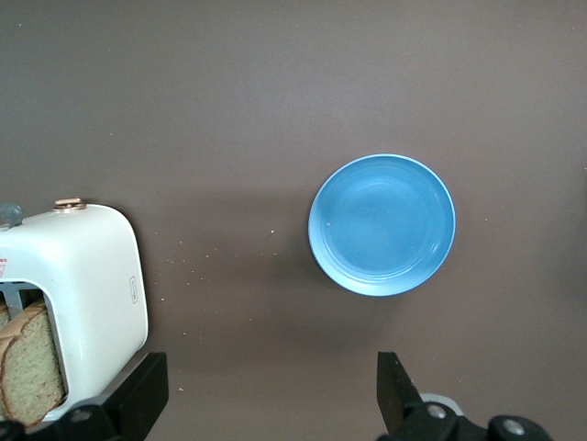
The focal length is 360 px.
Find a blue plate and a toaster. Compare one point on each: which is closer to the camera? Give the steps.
Blue plate: pixel (382, 225), depth ≈ 50.2 cm
Toaster: pixel (71, 254), depth ≈ 37.4 cm
Compare the depths: 37.4 < 50.2
Answer: toaster
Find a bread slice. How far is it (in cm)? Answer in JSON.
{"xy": [31, 383], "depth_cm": 36.4}
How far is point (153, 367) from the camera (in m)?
0.13
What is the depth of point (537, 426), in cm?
9.5
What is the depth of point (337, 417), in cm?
58.1
